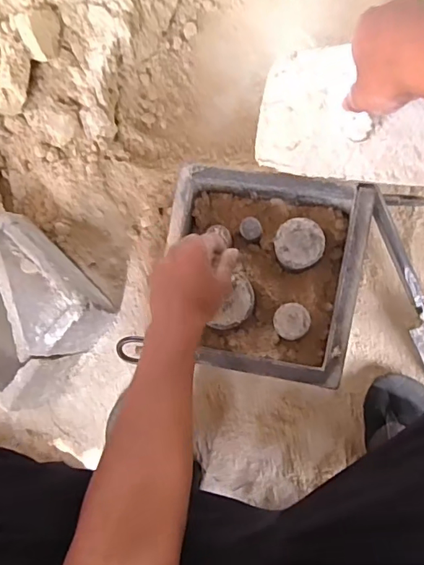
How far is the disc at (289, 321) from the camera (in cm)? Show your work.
Edges: (292, 302), (292, 341)
True size ≈ 4.9 cm
Size in the image = 341 - 302 = 39 px
Focal length ≈ 480 px
Distance from the camera = focal length · true size / size in the image = 480 · 4.9 / 39 = 60.3 cm
